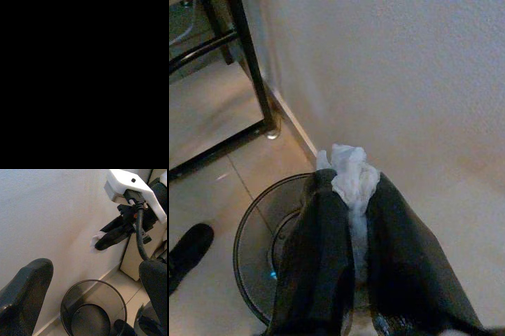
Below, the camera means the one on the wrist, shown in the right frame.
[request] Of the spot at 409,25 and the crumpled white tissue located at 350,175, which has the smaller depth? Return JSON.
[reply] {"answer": "crumpled white tissue located at 350,175"}
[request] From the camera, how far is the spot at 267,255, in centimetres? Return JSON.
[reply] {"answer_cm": 56.8}
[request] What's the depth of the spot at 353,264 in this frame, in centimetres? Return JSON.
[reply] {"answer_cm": 6.3}
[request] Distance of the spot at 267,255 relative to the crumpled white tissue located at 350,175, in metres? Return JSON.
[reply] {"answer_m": 0.542}
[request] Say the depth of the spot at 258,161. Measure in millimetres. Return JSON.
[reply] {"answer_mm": 771}
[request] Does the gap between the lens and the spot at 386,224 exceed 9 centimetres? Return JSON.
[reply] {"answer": false}
